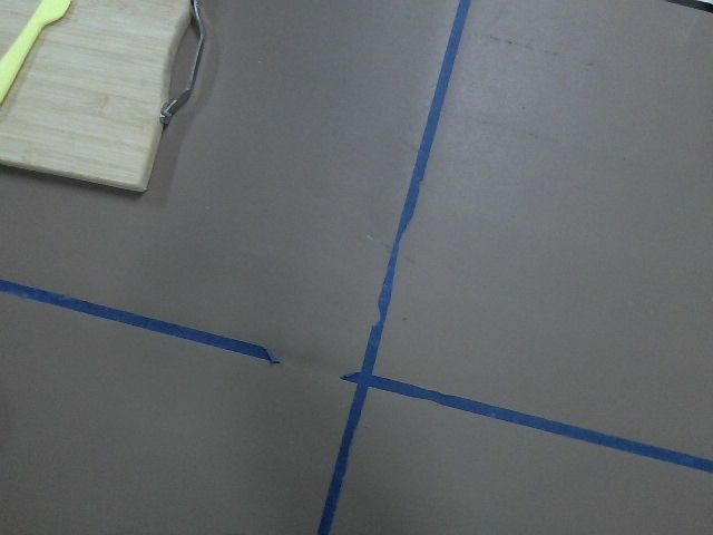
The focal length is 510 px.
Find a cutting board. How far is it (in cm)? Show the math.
Position in the image: (80, 110)
Opposite edges: (24, 64), (166, 99)
Size in pixels = √((166 - 24)² + (99 - 64)²) = 146 px
Physical size ≈ 12.4 cm
Distance from the camera = focal length · physical size / size in pixels = 510 · 12.4 / 146 = 43.3 cm
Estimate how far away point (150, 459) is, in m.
0.420
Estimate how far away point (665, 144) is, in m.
0.461
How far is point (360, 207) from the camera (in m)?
0.447
